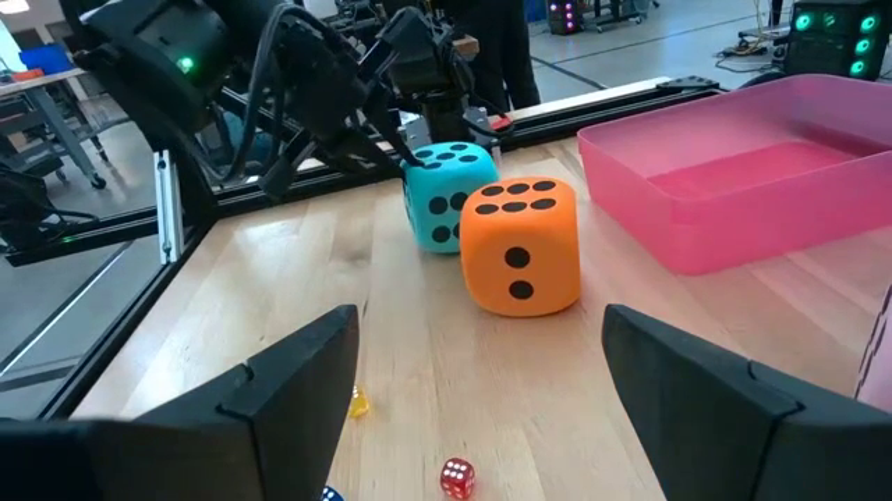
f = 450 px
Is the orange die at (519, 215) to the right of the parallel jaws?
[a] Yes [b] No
a
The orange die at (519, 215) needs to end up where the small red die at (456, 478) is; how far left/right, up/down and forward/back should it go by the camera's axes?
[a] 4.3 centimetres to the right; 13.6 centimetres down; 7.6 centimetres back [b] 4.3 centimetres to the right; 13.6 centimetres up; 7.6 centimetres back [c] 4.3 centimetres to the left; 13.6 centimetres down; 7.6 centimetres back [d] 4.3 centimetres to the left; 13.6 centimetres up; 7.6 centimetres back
c
